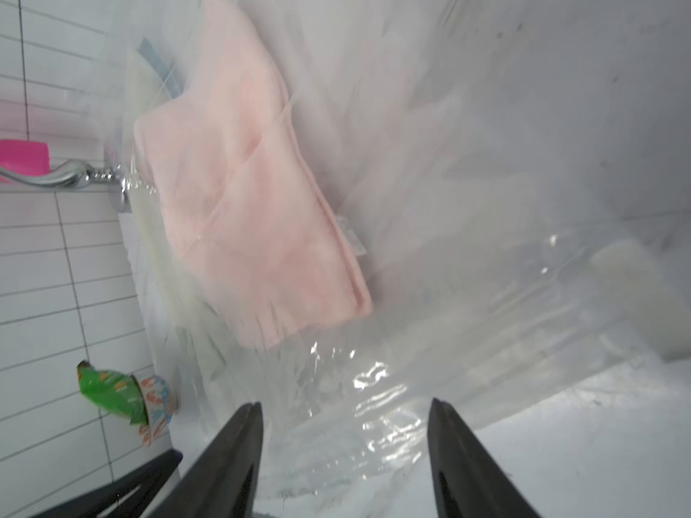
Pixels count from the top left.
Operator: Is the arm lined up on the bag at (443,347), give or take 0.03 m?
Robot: Nope.
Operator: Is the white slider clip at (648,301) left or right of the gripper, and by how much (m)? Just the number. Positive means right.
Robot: +0.121
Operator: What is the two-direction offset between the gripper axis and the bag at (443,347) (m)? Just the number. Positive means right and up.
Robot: +0.057, -0.053
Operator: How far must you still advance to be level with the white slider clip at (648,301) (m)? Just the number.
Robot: 0.041
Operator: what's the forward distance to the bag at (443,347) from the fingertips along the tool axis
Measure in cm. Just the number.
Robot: 8.3
